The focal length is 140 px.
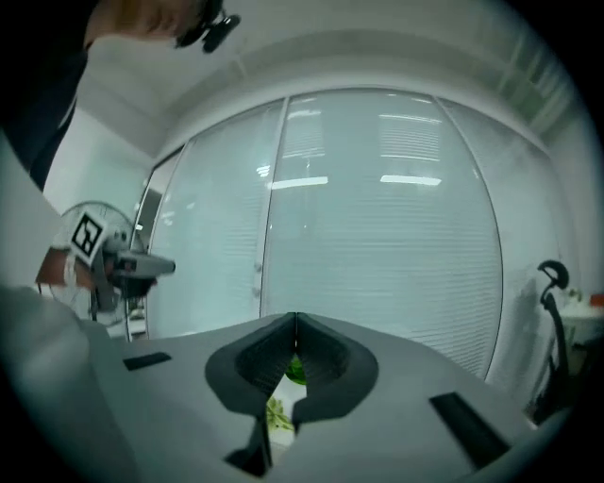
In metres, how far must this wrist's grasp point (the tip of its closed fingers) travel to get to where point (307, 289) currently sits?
0.424

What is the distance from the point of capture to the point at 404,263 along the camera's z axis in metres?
0.443

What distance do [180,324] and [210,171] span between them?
0.984m

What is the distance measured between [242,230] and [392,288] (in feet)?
2.153

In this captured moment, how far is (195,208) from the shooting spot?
2.504ft

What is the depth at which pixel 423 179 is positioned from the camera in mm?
472

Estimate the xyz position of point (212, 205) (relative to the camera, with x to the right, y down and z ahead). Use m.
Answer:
(-0.510, -0.204, 0.721)

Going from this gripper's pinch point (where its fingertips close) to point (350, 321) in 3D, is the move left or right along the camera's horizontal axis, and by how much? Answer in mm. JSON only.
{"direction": "right", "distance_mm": 176}

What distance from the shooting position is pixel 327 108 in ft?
2.222

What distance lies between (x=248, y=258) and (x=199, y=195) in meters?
0.598

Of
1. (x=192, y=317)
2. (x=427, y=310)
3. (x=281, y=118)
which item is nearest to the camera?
(x=427, y=310)

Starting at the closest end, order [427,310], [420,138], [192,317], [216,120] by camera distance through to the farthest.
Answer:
1. [427,310]
2. [420,138]
3. [192,317]
4. [216,120]

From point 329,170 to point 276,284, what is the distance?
0.533m

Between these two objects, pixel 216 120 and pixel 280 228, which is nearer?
pixel 280 228

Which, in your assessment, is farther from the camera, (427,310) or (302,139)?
(302,139)

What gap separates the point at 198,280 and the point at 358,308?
0.763 meters

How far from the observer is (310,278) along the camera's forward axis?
0.516 m

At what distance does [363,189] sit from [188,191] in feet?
3.668

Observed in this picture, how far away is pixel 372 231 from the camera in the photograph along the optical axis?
1.619 ft

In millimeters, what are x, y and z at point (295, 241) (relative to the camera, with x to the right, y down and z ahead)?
(-27, 0, 559)

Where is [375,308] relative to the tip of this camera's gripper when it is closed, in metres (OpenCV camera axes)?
(0.259, 0.181, 0.332)

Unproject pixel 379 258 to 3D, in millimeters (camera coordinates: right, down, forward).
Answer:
(274, 64, 469)

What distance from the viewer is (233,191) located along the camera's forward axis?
698 mm

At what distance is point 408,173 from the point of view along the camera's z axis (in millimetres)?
494

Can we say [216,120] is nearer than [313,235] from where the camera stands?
No

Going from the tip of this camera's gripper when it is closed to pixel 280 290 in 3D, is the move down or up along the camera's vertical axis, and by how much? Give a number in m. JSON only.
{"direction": "down", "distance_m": 0.138}

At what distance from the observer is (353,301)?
0.463 meters
